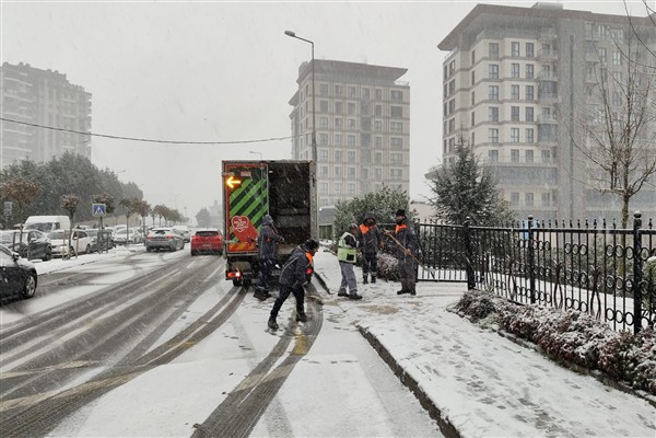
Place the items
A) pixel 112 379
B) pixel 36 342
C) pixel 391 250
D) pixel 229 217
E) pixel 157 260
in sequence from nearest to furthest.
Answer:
pixel 112 379 < pixel 36 342 < pixel 229 217 < pixel 391 250 < pixel 157 260

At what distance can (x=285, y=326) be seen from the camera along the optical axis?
8133mm

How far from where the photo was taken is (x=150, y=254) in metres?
28.1

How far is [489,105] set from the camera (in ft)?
217

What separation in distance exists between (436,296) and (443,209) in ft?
35.7

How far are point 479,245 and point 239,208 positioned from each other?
5.82 metres

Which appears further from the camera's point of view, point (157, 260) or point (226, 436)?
point (157, 260)

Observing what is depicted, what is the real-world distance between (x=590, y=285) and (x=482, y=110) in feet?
210

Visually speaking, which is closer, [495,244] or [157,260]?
[495,244]

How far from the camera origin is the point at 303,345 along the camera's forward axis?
22.6 feet

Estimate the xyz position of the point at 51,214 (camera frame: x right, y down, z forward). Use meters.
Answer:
(-31.24, -0.56, 57.94)

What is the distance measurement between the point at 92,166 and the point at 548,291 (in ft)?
231

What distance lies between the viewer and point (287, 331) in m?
7.80

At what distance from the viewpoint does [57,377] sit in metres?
5.52

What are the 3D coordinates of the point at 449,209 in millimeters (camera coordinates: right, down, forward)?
(4897, -373, 20562)

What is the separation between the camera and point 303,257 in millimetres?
7969

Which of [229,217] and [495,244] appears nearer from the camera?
[495,244]

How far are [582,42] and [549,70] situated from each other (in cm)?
593

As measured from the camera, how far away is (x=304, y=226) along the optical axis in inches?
589

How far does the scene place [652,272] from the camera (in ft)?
16.4

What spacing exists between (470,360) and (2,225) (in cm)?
4636

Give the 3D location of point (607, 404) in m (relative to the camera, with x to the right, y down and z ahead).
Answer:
(2.24, 1.49, 4.11)

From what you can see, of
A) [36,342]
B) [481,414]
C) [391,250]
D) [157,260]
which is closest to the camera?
[481,414]
